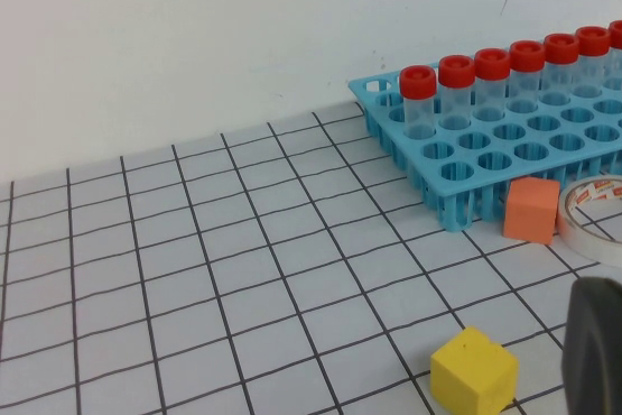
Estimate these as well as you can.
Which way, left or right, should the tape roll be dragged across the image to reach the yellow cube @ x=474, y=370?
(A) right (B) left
(B)
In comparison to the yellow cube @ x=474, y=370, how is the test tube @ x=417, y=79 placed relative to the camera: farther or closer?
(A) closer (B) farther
(B)
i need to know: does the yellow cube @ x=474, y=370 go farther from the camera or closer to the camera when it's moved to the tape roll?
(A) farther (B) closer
(A)
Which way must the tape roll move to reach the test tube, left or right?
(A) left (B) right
(A)
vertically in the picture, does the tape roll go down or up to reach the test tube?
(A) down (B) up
(B)
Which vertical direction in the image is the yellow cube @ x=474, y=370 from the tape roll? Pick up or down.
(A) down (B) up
(A)
